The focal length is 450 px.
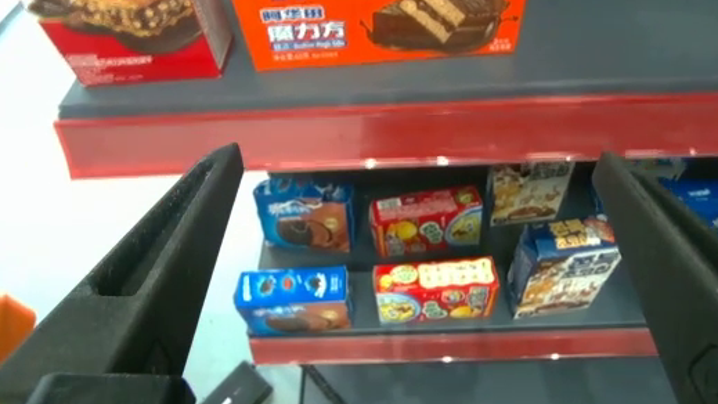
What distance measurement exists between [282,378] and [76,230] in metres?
0.811

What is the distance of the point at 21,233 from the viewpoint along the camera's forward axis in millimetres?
1383

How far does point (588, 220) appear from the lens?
1.634 feet

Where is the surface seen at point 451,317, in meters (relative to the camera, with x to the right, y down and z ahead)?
(0.120, 0.148, 0.587)

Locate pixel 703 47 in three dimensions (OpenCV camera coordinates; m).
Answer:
(0.220, -0.098, 0.278)

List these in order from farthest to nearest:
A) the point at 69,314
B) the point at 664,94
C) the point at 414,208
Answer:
the point at 414,208 → the point at 664,94 → the point at 69,314

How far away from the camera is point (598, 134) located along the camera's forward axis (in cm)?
26.7

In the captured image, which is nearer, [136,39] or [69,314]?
[69,314]

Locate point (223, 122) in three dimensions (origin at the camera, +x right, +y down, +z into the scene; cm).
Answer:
(-7.9, -4.7, 27.4)

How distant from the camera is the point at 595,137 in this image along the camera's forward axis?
10.54 inches

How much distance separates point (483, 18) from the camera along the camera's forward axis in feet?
0.858

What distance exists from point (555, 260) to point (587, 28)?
0.274 metres

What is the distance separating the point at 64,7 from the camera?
10.08 inches

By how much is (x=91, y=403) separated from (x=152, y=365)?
1.8 cm

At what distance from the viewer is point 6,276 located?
1302 millimetres

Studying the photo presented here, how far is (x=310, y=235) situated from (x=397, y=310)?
157mm

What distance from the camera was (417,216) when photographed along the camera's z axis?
581 millimetres

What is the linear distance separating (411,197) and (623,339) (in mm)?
324

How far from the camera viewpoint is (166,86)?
28.9 cm

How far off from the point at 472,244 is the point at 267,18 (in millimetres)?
447

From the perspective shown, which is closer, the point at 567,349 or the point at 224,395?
the point at 567,349

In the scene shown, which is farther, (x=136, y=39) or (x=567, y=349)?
(x=567, y=349)

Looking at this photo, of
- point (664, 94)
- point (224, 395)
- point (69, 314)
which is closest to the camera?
point (69, 314)
